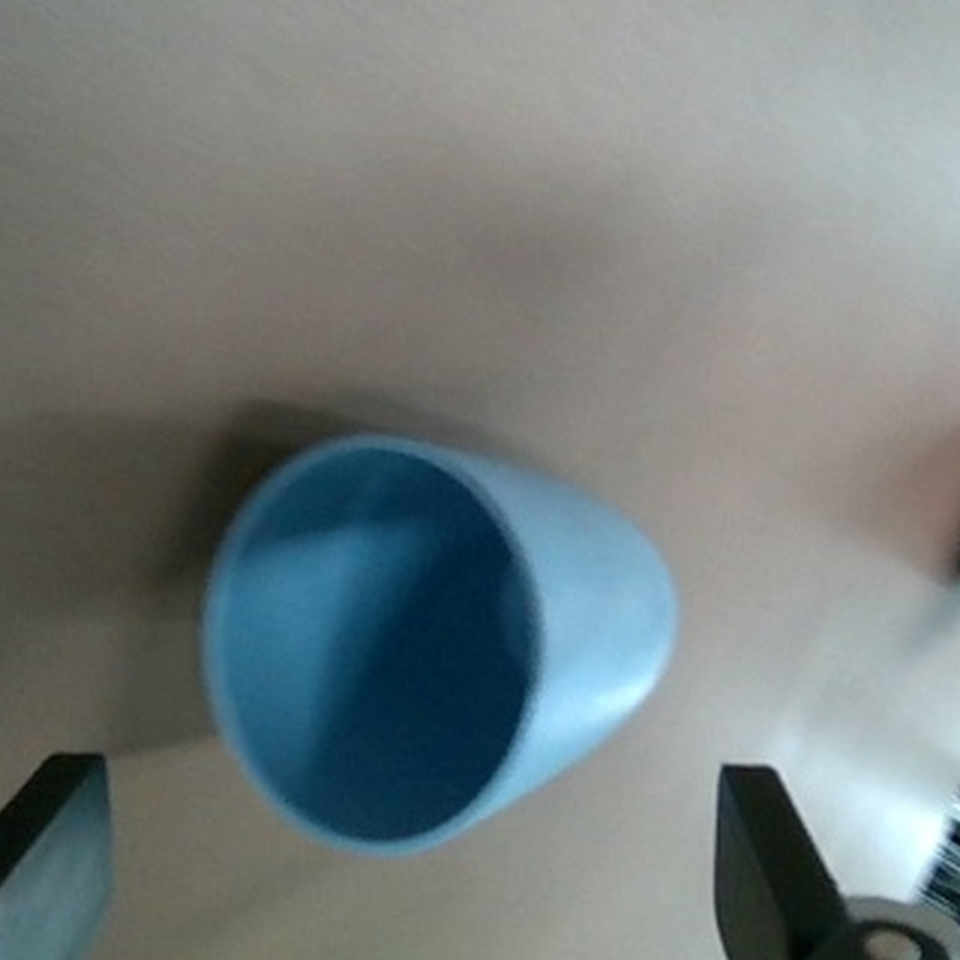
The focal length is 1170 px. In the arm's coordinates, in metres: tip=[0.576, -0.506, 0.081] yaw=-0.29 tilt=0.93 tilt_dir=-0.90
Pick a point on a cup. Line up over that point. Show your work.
Cup: pixel (418, 643)
Going straight down, the gripper lands at: (91, 582)
Offset right in the picture ≈ 0.071 m
Offset up in the picture ≈ -0.060 m
Picture right, in the arm's axes = (cos(yaw), sin(yaw)) = (cos(-0.29), sin(-0.29)) = (0.958, -0.286)
Picture up, in the arm's axes = (-sin(yaw), cos(yaw)) = (0.286, 0.958)
Move = offset right × picture right + offset up × picture up = 0.071 × (0.958, -0.286) + (-0.060) × (0.286, 0.958) = (0.051, -0.078) m
New position = tip + move = (0.576, -0.506) + (0.051, -0.078) = (0.627, -0.584) m
Distance to move = √(0.051² + (-0.078)²) = 0.093 m
Lined up before the move (within 0.02 m)? 0.093 ≥ 0.02, so no
